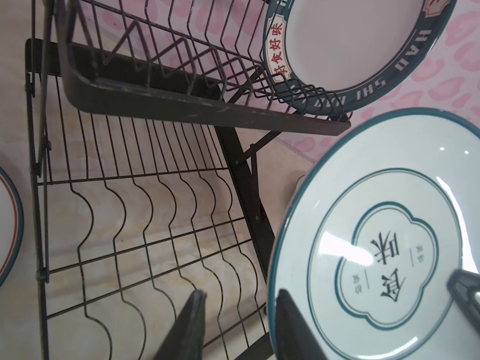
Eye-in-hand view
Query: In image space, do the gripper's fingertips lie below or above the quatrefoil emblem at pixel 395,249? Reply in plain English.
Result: The gripper's fingertips appear below the quatrefoil emblem at pixel 395,249 in the image.
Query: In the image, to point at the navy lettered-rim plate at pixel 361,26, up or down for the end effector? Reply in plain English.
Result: Per the wrist feed, pointing the jaws at the navy lettered-rim plate at pixel 361,26 needs a move up.
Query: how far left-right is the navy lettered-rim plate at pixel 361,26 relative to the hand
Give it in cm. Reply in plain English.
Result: The left-right offset of the navy lettered-rim plate at pixel 361,26 with respect to the end effector is 12.2 centimetres to the right.
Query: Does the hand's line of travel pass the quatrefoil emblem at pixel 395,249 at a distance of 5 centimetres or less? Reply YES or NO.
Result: NO
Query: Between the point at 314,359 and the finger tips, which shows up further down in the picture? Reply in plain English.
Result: The point at 314,359 is further down in the picture.
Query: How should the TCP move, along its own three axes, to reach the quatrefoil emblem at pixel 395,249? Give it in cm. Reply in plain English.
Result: Measured from the fingertips in the gripper frame, the quatrefoil emblem at pixel 395,249 lies 10.6 centimetres to the right, 3.4 centimetres down and 6.0 centimetres forward.
